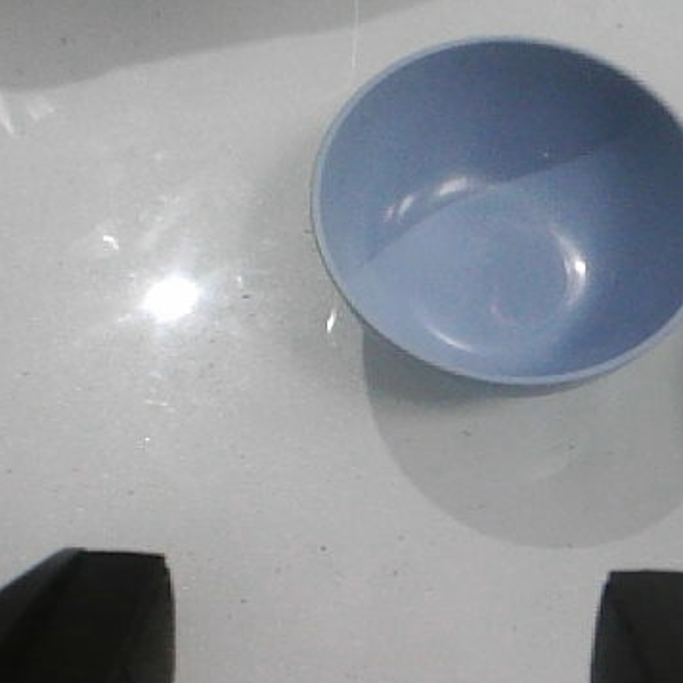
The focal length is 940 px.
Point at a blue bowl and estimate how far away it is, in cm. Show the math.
Pixel: (515, 201)
Opposite edges: (458, 374), (566, 51)
Span in the image = sqrt((566 - 458)^2 + (374 - 51)^2) = 341 px
Actual span ≈ 12.2 cm
Distance from the camera = focal length * actual span / span in the image = 940 * 12.2 / 341 = 33.6 cm
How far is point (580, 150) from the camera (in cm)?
35.6
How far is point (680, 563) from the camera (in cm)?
32.3
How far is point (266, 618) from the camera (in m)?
0.314
